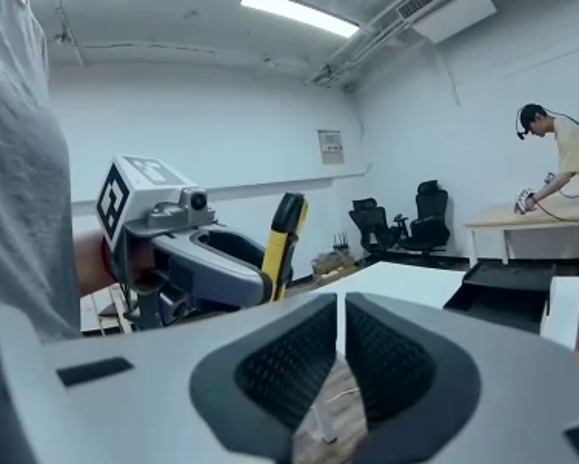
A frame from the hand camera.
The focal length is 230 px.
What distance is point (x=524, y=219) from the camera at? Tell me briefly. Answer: The estimated depth of point (x=524, y=219) from the camera is 1.11 m.
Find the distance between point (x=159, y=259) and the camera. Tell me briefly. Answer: From the lens, point (x=159, y=259) is about 0.19 m away.
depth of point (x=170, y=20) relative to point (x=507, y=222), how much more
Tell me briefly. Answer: Behind point (x=507, y=222), at a greater camera distance, sits point (x=170, y=20), by 0.57 m.
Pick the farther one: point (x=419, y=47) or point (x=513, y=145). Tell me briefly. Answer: Of point (x=419, y=47) and point (x=513, y=145), the more remote from the camera is point (x=419, y=47).
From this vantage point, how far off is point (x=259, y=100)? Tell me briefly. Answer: Point (x=259, y=100) is at a depth of 2.76 m.
